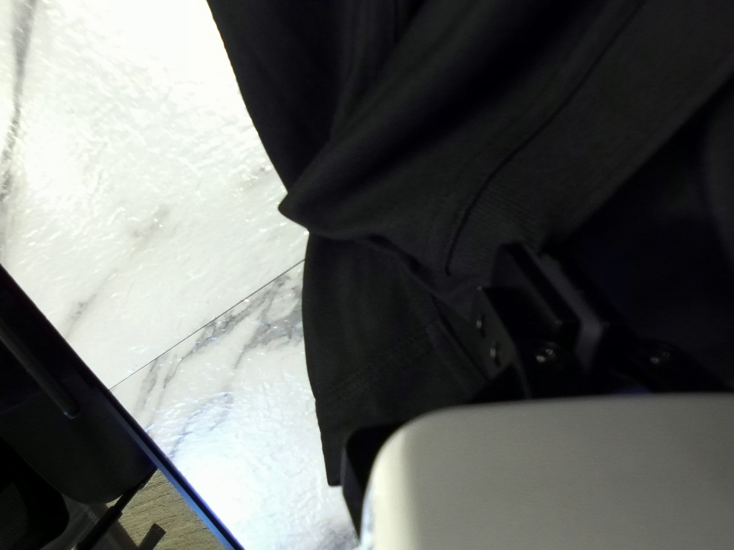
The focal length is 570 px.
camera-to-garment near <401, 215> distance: 186 millimetres.
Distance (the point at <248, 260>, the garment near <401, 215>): 93 millimetres.
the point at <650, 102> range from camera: 162 millimetres.
